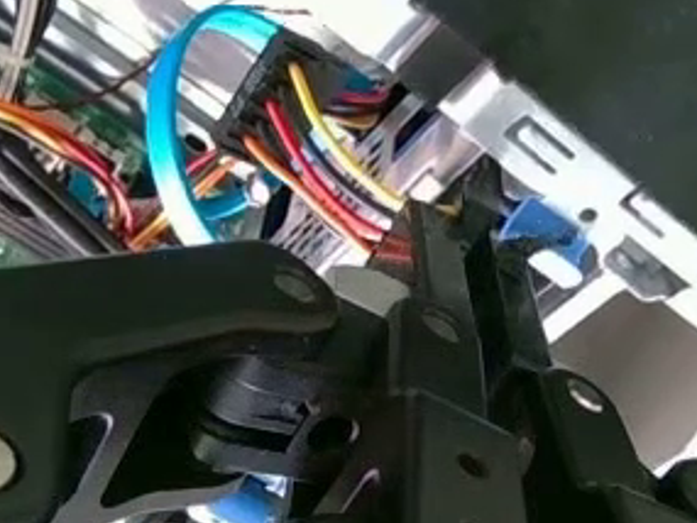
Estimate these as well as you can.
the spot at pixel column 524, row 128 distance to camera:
6in
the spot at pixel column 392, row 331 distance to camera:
5in
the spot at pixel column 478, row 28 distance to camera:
6in
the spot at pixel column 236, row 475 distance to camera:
4in
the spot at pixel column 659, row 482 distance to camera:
5in
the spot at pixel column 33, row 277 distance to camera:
4in
